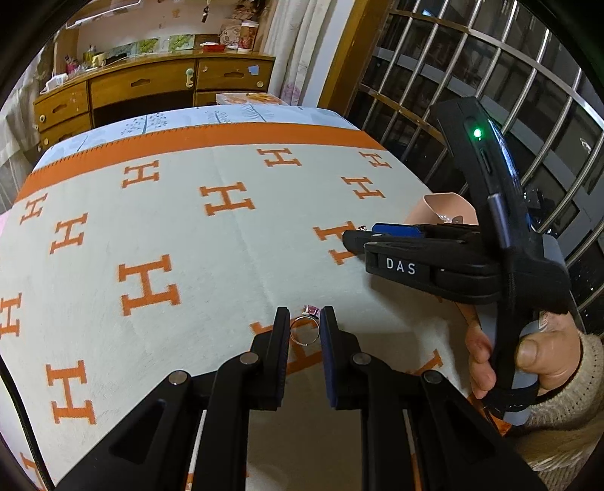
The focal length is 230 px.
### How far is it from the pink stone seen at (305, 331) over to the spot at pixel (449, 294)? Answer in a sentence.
A straight line from the pink stone seen at (305, 331) to the spot at pixel (449, 294) would be 96 mm long.

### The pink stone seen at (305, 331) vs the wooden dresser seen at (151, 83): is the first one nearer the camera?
yes

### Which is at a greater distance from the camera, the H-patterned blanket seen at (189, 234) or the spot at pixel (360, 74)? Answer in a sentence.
Between the spot at pixel (360, 74) and the H-patterned blanket seen at (189, 234), the one that lies farther from the camera is the spot at pixel (360, 74).

